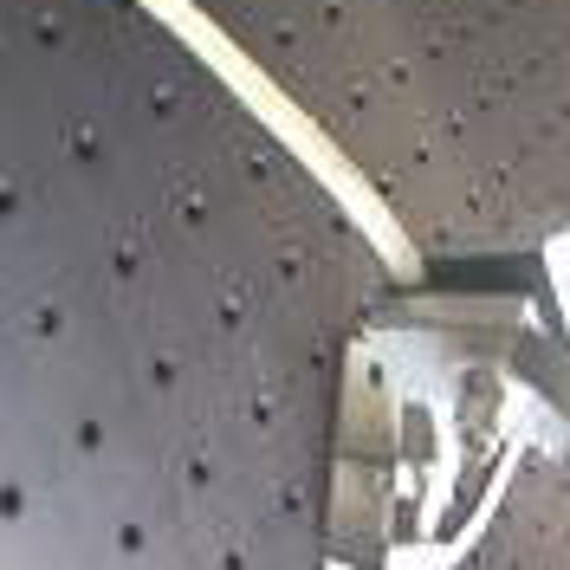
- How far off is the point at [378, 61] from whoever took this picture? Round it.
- 23 cm
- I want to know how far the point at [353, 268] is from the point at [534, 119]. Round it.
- 14 cm
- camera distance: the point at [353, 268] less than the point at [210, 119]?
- No
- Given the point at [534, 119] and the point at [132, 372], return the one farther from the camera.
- The point at [534, 119]
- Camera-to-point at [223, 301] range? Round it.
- 19 cm
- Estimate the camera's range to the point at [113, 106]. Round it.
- 17 cm
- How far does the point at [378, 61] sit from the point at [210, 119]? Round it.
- 7 cm
